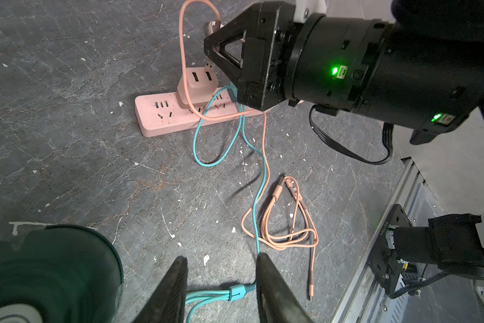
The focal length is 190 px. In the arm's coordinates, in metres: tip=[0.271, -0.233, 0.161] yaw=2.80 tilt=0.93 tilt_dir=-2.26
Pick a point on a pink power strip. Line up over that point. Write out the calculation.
Pink power strip: pixel (163, 118)
Spot straight below the gripper: (168, 253)
Offset right in the image ≈ -0.027 m
Offset up in the image ≈ 0.145 m
Image right, in the arm's axes = (cos(yaw), sin(yaw)) = (cos(2.80), sin(2.80)) = (-0.942, 0.335)
Image up, in the arm's axes = (-sin(yaw), cos(yaw)) = (-0.335, -0.942)
Move = offset right * image right + offset up * image up = -0.027 * (-0.942, 0.335) + 0.145 * (-0.335, -0.942) = (-0.023, -0.146) m
Target = tip + move = (0.271, -0.233) + (-0.023, -0.146) = (0.248, -0.379) m
Length of the move = sqrt((-0.023)^2 + (-0.146)^2) = 0.148 m
Already lined up (within 0.02 m)? 0.148 >= 0.02, so no
